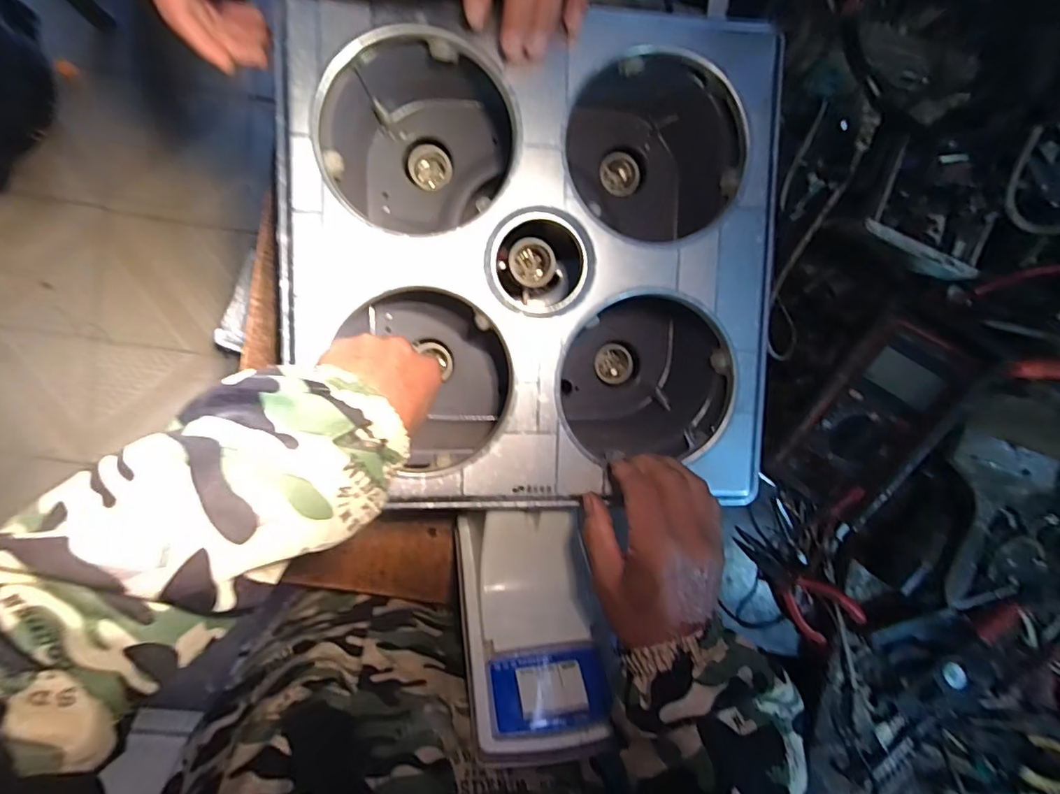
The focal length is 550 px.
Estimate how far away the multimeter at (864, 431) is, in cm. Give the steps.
Edge pixels: (953, 342), (821, 516)
True span parallel to the image plane ≈ 20.7 cm
Apparent span = √((953 − 821)² + (516 − 342)²) = 218 px
Distance = focal length × true span / apparent span = 550 × 20.7 / 218 = 52.2 cm
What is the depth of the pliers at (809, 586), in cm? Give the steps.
Edge pixels: (738, 528), (857, 625)
True span parallel to the image plane ≈ 16.4 cm
Apparent span = √((857 − 738)² + (625 − 528)²) = 154 px
Distance = focal length × true span / apparent span = 550 × 16.4 / 154 = 58.6 cm
